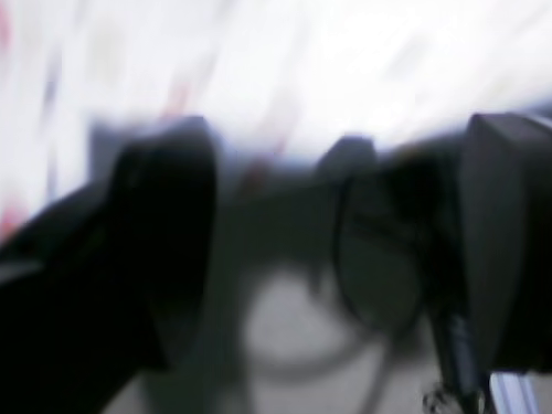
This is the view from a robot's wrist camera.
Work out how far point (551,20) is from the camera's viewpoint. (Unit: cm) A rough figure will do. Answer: 19 centimetres.
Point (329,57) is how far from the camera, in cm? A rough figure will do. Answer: 20 centimetres.
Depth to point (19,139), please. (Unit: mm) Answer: 212 millimetres.
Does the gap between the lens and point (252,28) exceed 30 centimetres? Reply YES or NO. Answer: NO.
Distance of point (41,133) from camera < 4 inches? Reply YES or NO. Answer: NO.
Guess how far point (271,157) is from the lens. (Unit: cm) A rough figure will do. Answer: 21 centimetres.
